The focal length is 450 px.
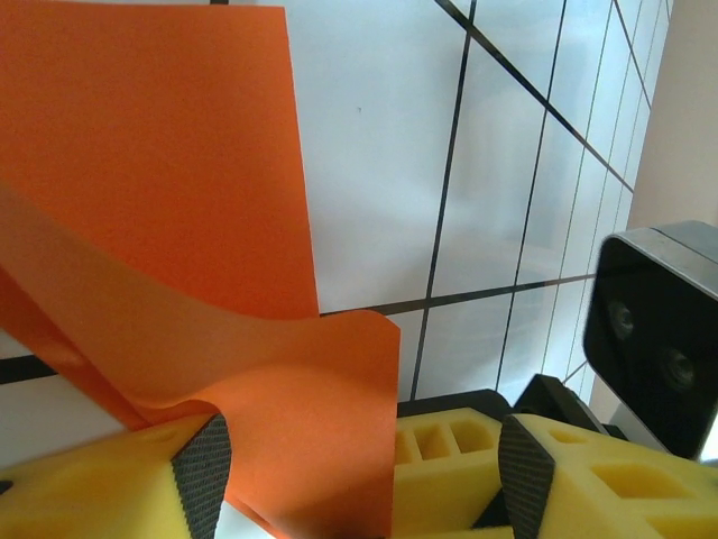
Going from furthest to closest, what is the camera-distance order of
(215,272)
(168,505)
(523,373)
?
(523,373)
(215,272)
(168,505)

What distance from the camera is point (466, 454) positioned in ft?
0.40

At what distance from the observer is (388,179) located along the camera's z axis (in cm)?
13.5

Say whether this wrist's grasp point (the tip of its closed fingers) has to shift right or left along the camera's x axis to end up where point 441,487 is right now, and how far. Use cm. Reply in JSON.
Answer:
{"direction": "right", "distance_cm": 2.1}

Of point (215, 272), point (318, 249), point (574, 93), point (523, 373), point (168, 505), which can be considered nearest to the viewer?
point (168, 505)

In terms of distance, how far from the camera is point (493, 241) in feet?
0.69

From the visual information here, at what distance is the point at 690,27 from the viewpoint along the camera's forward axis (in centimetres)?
57.2

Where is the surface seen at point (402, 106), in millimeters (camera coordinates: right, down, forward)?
(14, -50, 133)

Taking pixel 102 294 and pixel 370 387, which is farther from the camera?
pixel 370 387

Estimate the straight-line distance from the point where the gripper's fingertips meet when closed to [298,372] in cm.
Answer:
2.0

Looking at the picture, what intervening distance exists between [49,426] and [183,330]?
1.02 inches

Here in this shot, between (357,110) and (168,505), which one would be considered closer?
(168,505)

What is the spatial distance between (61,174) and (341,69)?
70 mm

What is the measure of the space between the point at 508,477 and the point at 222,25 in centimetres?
10.5

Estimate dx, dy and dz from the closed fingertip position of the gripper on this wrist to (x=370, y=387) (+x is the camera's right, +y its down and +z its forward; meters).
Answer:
(0.002, -0.008, 0.008)

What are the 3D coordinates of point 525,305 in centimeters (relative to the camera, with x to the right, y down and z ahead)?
(10.3, 2.1, 27.1)

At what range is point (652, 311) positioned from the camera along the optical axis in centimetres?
10.7

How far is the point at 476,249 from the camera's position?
0.644ft

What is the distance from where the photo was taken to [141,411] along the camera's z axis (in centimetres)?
8.3

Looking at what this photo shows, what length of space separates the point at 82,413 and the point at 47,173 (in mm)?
41

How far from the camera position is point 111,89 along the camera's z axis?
71mm

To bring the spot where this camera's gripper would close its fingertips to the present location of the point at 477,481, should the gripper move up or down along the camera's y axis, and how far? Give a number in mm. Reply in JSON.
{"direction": "down", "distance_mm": 22}

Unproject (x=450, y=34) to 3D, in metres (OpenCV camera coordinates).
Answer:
(0.031, -0.079, 0.147)

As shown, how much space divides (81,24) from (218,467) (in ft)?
0.27

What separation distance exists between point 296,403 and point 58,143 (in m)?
0.07

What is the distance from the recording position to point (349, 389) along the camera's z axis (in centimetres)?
10.2
